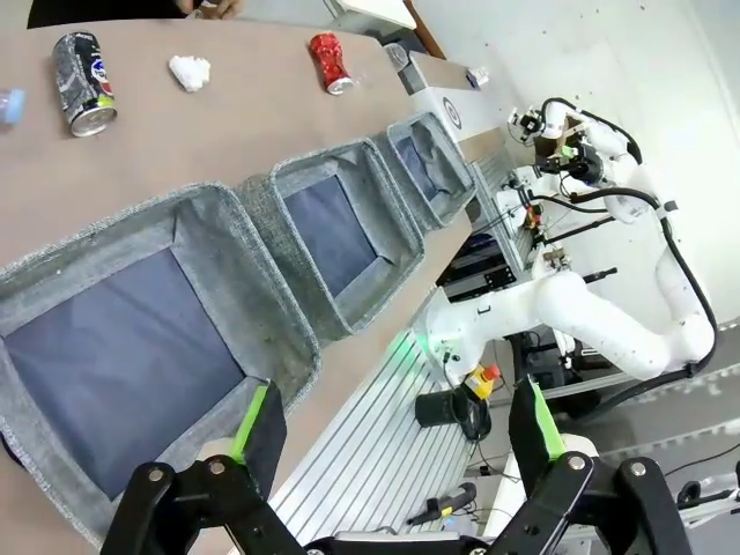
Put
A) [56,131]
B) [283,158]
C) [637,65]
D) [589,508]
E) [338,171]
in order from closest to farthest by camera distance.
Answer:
1. [589,508]
2. [56,131]
3. [283,158]
4. [338,171]
5. [637,65]

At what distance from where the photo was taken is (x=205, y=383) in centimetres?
38.8

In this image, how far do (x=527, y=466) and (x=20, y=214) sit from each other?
0.41 meters

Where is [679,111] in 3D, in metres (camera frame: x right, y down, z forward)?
(2.380, -1.347, 2.456)

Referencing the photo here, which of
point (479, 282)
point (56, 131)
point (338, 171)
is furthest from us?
point (479, 282)

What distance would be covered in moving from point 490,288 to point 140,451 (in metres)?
2.17

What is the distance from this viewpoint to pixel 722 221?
102.29 inches

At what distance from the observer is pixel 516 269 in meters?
1.99

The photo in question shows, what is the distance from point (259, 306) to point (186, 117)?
0.856 ft

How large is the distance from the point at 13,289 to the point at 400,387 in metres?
0.78

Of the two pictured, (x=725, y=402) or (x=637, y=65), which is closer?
(x=725, y=402)

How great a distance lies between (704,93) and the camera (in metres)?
2.28

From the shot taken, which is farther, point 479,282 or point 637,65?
point 637,65

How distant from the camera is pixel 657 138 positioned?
2.63 meters

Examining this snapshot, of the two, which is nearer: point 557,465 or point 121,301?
point 557,465

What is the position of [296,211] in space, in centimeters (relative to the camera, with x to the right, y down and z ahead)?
(-10.8, -10.2, 57.1)

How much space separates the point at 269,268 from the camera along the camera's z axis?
39.8cm

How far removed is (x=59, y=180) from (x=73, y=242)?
0.419 feet

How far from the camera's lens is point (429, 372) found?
1017 mm

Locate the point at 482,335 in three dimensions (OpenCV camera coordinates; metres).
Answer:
(0.260, 0.124, 0.980)

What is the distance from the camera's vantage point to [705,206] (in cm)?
263.9

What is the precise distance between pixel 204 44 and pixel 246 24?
13.1 cm

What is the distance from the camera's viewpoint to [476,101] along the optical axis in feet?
8.33
